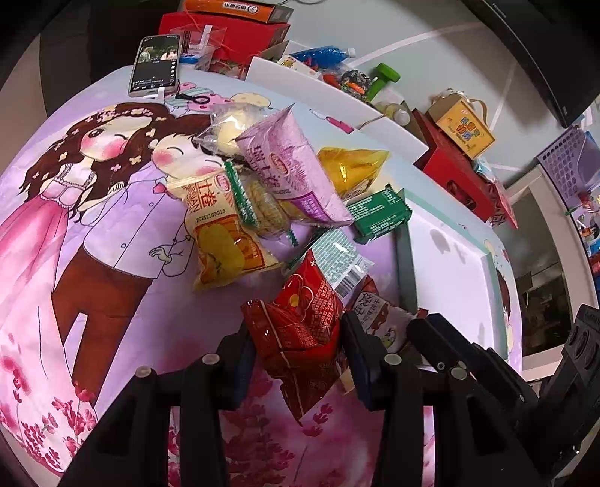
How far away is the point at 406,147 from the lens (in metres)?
0.420

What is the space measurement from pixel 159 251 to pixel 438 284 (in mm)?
335

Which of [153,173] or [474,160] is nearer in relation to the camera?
[153,173]

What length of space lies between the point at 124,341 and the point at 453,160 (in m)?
0.700

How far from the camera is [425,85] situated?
491 mm

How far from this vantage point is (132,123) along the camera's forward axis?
0.181m

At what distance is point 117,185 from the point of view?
0.160 metres

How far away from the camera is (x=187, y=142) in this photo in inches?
8.12

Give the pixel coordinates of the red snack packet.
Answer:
[300, 321]

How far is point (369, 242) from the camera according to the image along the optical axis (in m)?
0.255

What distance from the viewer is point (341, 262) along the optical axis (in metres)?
0.187

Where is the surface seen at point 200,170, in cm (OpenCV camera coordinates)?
(-9.7, -8.6, 20.1)

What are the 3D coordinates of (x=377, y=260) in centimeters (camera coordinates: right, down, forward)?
(8.8, 0.3, 24.8)

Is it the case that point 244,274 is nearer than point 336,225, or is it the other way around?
point 244,274

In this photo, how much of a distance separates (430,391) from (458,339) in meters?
0.096

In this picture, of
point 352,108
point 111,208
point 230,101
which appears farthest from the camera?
point 352,108

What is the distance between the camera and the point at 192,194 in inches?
6.00

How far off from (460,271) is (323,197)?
1.020 ft
